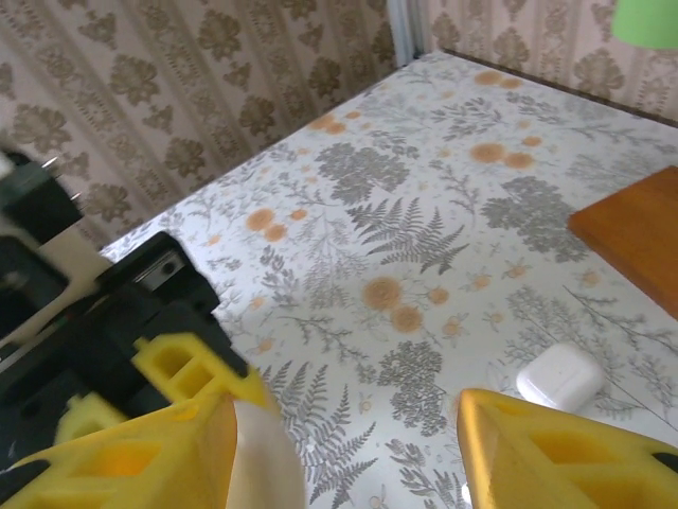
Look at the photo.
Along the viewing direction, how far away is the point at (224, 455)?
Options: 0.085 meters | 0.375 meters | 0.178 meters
0.085 meters
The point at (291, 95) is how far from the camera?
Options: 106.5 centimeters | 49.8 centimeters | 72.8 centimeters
72.8 centimeters
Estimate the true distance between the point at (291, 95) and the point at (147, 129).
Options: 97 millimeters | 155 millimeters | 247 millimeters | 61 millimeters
247 millimeters
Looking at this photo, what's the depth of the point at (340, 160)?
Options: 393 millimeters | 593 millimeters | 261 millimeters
593 millimeters
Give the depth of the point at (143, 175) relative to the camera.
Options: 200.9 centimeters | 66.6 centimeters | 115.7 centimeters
66.6 centimeters
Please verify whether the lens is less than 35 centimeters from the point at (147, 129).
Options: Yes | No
No
